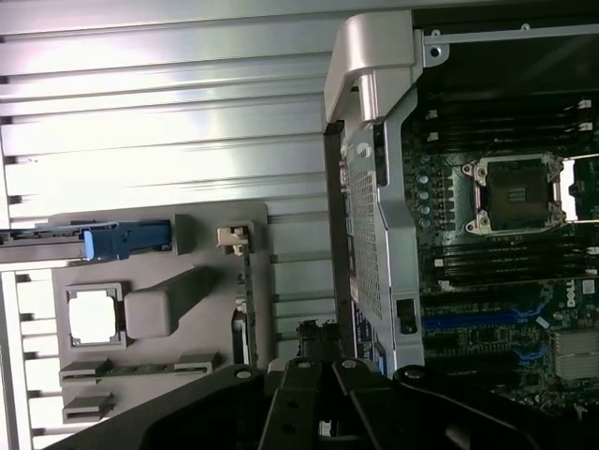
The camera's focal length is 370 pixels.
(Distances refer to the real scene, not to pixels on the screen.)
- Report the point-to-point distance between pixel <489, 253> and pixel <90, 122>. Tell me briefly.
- Pixel <489, 253> and pixel <90, 122> are 41.5 cm apart.
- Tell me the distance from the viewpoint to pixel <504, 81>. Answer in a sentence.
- Seen from the camera, pixel <504, 81> lies at a depth of 30.6 cm.
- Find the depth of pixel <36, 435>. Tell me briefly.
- From the lens, pixel <36, 435> is about 37.8 cm away.
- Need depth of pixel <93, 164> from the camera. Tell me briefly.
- Pixel <93, 164> appears at a camera distance of 36.9 cm.
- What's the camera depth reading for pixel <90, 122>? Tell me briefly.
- Measured from the camera, pixel <90, 122> is 36.8 cm away.
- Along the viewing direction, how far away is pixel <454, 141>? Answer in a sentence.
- In this image, the depth of pixel <454, 141> is roughly 34.6 cm.
